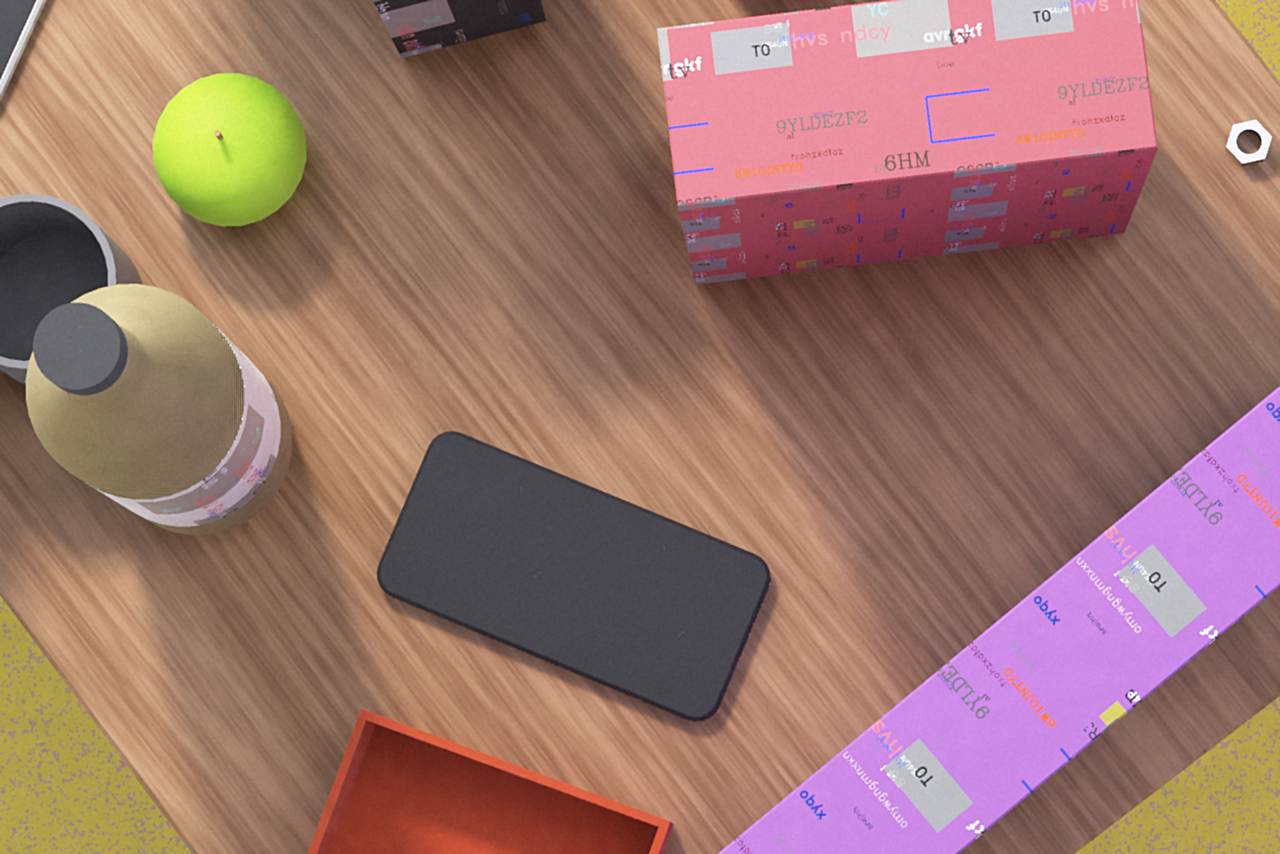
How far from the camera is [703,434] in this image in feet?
6.085

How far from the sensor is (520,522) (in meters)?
1.846

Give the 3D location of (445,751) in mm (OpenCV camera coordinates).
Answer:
(-78, 130, 1842)

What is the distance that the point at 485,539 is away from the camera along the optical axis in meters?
1.846

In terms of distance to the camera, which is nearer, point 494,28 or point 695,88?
point 695,88

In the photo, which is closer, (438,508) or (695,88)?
(695,88)

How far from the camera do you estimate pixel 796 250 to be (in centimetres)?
180.1

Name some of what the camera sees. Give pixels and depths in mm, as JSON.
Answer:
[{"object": "nut", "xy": [1254, 130], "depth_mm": 1851}, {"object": "phone", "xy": [574, 576], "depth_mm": 1842}]

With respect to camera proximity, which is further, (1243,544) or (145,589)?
(145,589)

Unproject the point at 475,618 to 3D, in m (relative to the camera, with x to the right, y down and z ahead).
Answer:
(-0.066, 0.077, 1.842)

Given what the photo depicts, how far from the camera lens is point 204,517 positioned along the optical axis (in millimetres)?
1798

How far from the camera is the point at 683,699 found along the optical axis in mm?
1835

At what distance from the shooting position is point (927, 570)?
72.62 inches

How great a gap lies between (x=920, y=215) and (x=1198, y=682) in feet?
0.764

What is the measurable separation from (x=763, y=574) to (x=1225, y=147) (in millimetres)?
255

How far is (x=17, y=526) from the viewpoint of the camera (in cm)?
186.3

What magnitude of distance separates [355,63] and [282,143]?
0.221 feet

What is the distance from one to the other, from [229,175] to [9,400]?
0.453ft
